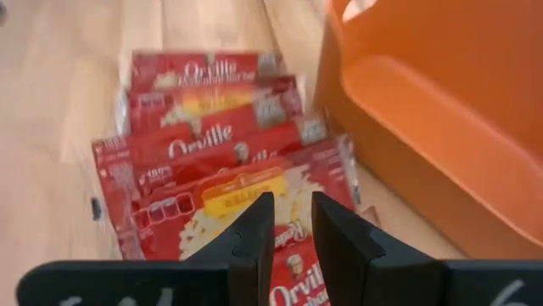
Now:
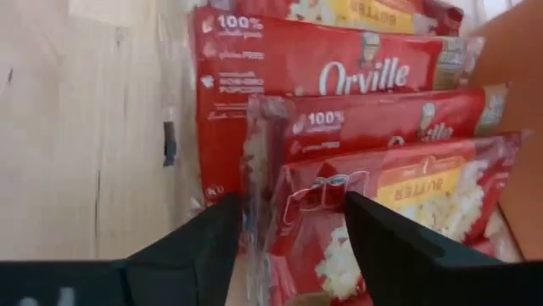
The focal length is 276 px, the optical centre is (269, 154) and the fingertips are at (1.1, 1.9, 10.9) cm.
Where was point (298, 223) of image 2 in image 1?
[150, 230]
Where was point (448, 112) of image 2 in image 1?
[265, 143]
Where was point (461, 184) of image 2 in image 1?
[293, 185]
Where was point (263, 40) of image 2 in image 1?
[127, 145]
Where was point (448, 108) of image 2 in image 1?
[265, 142]
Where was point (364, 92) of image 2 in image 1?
[201, 148]
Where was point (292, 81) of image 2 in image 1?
[148, 158]
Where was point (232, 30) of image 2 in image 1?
[110, 146]
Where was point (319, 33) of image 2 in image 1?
[160, 131]
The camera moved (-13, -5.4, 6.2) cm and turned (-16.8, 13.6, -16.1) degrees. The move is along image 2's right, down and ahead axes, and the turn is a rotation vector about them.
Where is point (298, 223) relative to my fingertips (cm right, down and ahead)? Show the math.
Same point in image 1: (150, 230)
Lens distortion: small
Without the rotation = (150, 230) rotated by (16.8, -13.6, 16.1) degrees = (58, 103)
Parallax in x = 58 − 298 = -240 px
Pixels from centre = 58 − 269 = -211 px
Depth = (focal length × move right − pixels from centre × move ahead) / parallax = (276 × (-13) − (-211) × 6.2) / (-240) = (-3588 − (-1308.2)) / (-240) = -2279.8 / (-240) = 9.5 cm
Right of the camera = (x − centre x) × depth / focal length = (298 − 269) × 9.5 / 276 = 1.0 cm
Down from the camera = (y − centre y) × depth / focal length = (223 − 154) × 9.5 / 276 = 2.4 cm
Offset = (right, down, depth) − fingertips = (1.0, 2.4, 9.5) − (1.1, 1.9, 10.9) = (-0.1, 0.5, -1.4) cm
Would closing now pinch that exact spot? yes
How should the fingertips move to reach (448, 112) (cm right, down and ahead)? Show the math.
Same point in image 1: (265, 143)
Lens distortion: small
Without the rotation = (265, 143) rotated by (16.8, -13.6, 16.1) degrees = (212, 47)
Parallax in x = 212 − 448 = -236 px
Pixels from centre = 212 − 269 = -57 px
Depth = (focal length × move right − pixels from centre × move ahead) / parallax = (276 × (-13) − (-57) × 6.2) / (-236) = (-3588 − (-353.4)) / (-236) = -3234.6 / (-236) = 13.7 cm
Right of the camera = (x − centre x) × depth / focal length = (448 − 269) × 13.7 / 276 = 8.9 cm
Down from the camera = (y − centre y) × depth / focal length = (112 − 154) × 13.7 / 276 = -2.1 cm
Offset = (right, down, depth) − fingertips = (8.9, -2.1, 13.7) − (1.1, 1.9, 10.9) = (7.8, -4.0, 2.8) cm
Would closing now pinch that exact spot? no
